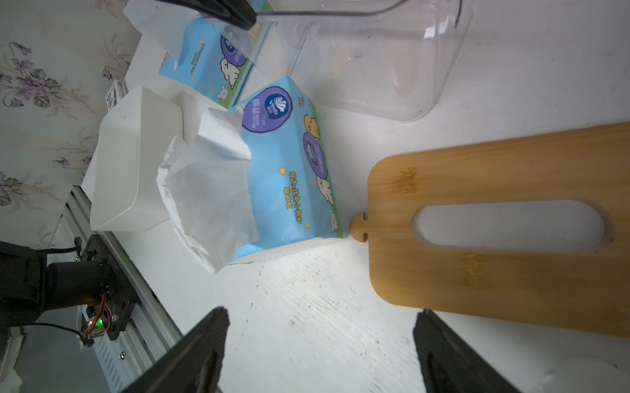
<question>how far away is point (389, 370) from the camera in this shot
Answer in cm.</question>
<answer>about 16.7 cm</answer>
<question>How much further from the camera does point (152, 234) appear to be than point (535, 20), in cm?</question>
<answer>about 17.8 cm</answer>
<question>What's the depth to point (398, 259), in cm?</question>
<answer>about 17.3 cm</answer>
<question>For this image, determine the depth of point (58, 211). Answer in cm.</question>
<answer>about 52.8 cm</answer>
<question>Quick one: depth of point (415, 74), in cm?</question>
<answer>about 19.6 cm</answer>
<question>Under 50 cm from the camera, point (175, 70)? Answer yes or no.</question>
<answer>yes</answer>
<question>Measure point (415, 74) to point (152, 234), straight line. Answer in cm.</question>
<answer>about 40.1 cm</answer>
